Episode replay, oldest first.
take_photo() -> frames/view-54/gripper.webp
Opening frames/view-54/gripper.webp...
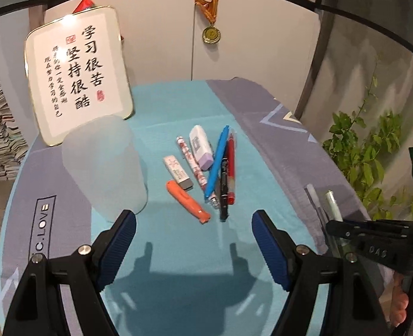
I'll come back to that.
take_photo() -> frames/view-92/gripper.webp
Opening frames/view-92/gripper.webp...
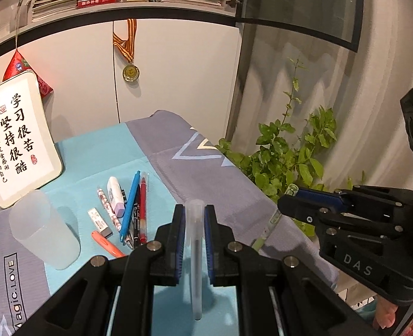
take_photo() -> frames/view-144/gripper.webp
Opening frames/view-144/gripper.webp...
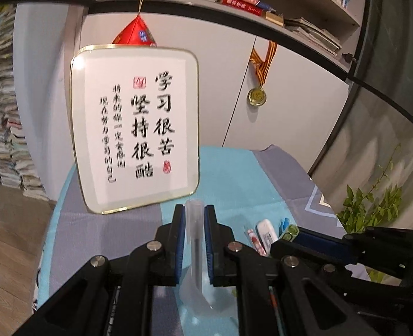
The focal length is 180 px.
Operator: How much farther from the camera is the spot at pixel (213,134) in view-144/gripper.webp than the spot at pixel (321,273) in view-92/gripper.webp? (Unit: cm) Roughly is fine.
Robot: 43cm.
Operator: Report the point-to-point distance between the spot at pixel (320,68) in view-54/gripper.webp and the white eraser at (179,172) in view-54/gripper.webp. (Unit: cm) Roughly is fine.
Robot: 87cm.
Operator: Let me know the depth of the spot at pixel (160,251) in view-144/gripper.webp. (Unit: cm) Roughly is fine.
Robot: 7cm.
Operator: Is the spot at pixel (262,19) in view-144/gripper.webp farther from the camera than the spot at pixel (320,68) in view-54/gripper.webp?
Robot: No.
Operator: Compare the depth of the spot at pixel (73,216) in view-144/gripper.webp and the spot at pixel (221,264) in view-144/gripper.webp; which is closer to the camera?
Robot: The spot at pixel (221,264) in view-144/gripper.webp.
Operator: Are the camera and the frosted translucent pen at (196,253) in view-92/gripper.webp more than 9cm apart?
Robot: Yes.
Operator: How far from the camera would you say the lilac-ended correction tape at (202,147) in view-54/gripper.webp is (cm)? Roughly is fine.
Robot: 25cm.
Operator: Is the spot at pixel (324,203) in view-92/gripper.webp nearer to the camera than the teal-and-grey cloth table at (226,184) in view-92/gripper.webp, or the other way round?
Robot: The spot at pixel (324,203) in view-92/gripper.webp.
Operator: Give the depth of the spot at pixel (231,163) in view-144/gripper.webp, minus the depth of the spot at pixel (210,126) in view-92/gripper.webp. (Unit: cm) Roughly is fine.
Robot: -47cm.
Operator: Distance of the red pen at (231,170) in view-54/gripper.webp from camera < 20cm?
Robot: No.
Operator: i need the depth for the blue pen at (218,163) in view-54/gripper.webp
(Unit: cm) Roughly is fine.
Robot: 24cm.
